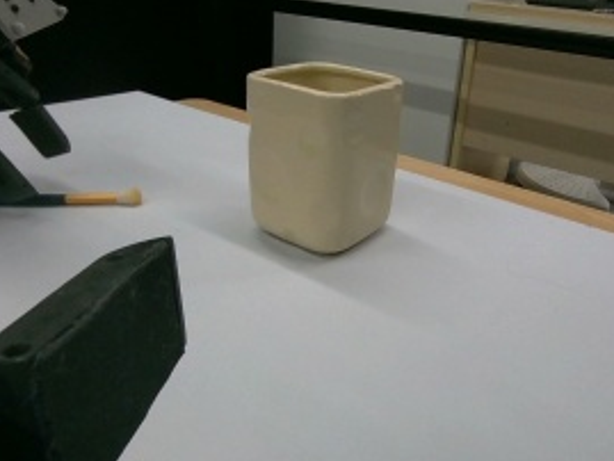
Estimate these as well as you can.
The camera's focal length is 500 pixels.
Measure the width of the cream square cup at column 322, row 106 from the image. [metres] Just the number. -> 0.09
